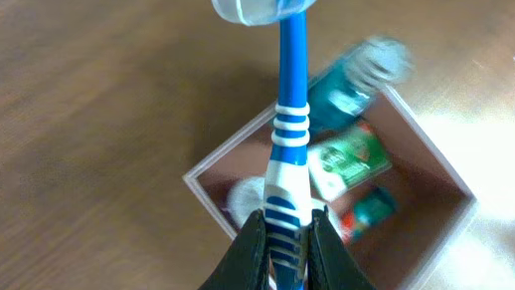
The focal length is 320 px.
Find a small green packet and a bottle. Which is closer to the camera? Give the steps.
Small green packet: pixel (348, 159), depth ~ 34.1 cm
Bottle: pixel (375, 65), depth ~ 20.6 cm
Depths: 20.6 < 34.1
Closer to the camera: bottle
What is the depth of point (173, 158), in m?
0.327
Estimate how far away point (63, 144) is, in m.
0.304
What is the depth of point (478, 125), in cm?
44.0
